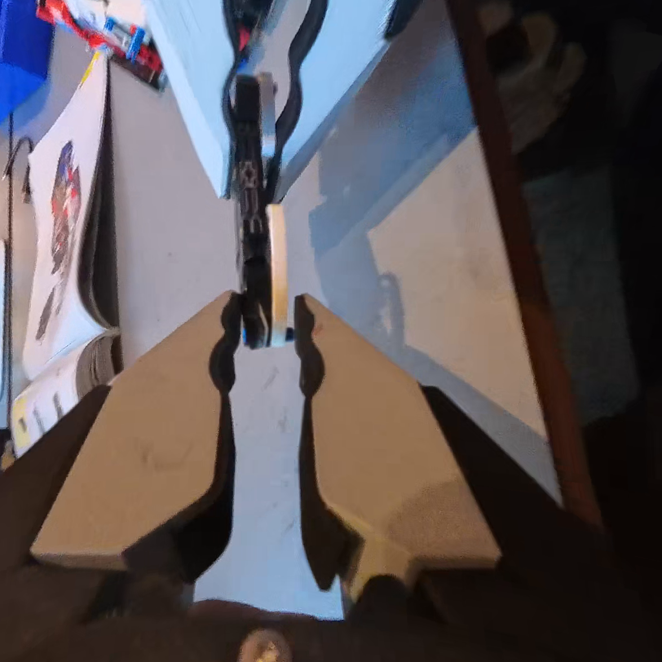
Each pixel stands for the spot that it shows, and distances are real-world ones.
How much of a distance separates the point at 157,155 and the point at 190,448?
0.913 feet

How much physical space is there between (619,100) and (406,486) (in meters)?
0.297

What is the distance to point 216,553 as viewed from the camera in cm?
7.3

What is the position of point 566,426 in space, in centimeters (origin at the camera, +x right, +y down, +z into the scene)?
(6.4, 2.7, 13.8)

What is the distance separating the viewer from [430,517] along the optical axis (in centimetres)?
7.1

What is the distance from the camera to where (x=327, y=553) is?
73 mm

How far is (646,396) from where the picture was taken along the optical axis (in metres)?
0.207

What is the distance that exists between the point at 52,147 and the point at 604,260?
0.759 meters

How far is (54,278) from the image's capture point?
15.57 inches

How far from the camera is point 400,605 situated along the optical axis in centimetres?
5.9

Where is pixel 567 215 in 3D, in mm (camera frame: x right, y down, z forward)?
(348, -173, 756)

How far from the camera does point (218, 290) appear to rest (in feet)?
0.795

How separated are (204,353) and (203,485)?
0.120ft

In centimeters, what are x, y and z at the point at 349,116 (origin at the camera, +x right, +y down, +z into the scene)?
(0.5, -8.8, 19.2)

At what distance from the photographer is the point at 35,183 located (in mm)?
471

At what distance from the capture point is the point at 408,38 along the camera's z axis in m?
0.177
